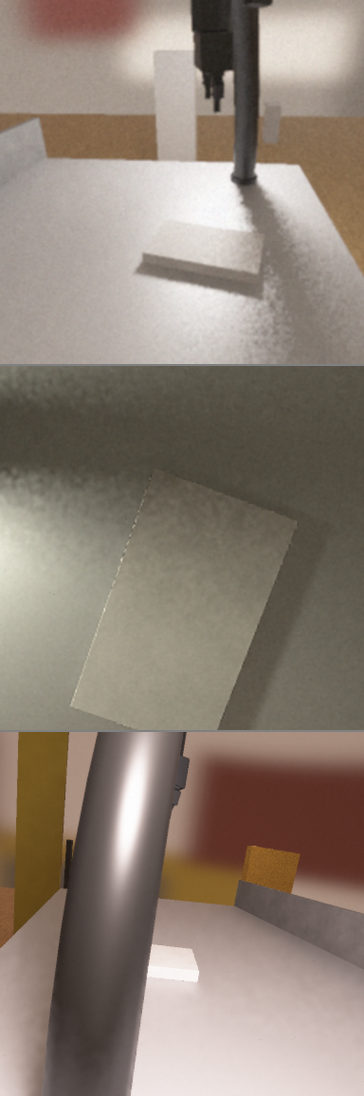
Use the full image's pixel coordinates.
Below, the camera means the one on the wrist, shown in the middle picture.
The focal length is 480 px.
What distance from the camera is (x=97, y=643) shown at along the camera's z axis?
0.439 m

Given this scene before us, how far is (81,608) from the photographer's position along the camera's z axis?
463 mm

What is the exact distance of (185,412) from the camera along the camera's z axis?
45.8 cm

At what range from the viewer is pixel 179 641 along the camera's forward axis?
1.437 ft

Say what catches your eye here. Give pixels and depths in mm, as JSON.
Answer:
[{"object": "box", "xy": [182, 611], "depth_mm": 437}]
